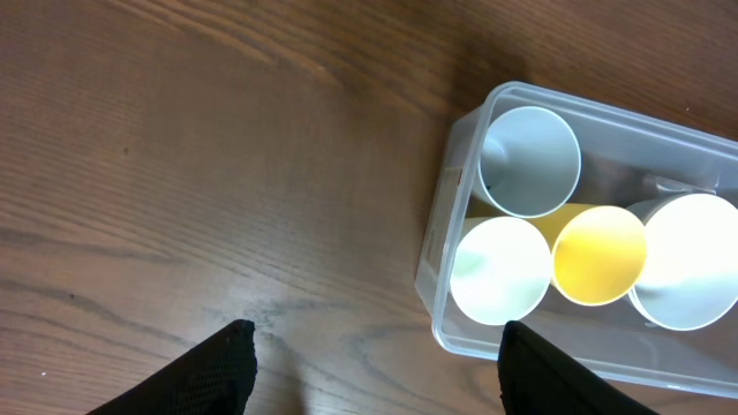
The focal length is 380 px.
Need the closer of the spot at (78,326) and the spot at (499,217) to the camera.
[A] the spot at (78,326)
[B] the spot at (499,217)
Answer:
[B] the spot at (499,217)
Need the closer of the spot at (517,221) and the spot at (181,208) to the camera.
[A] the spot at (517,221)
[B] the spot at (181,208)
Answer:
[A] the spot at (517,221)
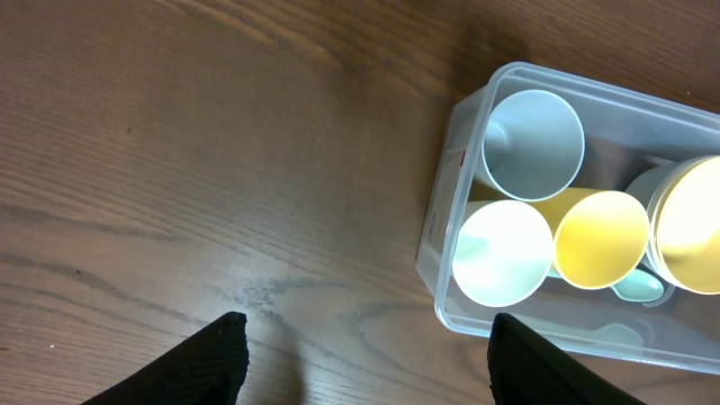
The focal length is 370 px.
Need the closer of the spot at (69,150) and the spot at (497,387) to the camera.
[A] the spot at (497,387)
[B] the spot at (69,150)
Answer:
[A] the spot at (497,387)
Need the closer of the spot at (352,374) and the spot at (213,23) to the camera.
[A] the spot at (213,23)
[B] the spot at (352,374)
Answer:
[A] the spot at (213,23)
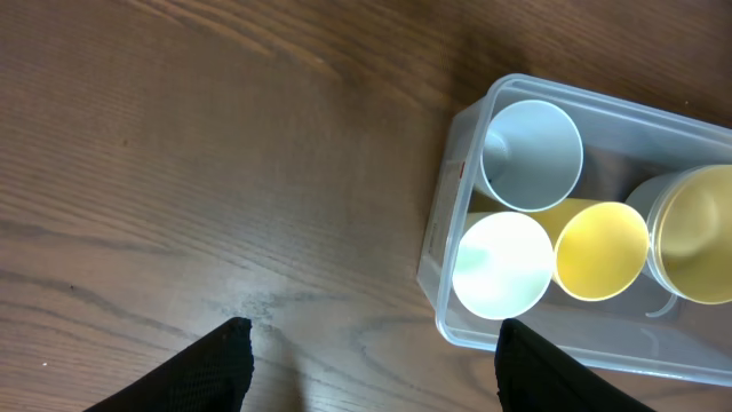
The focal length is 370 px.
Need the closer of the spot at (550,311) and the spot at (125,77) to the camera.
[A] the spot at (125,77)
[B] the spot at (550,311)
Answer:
[A] the spot at (125,77)
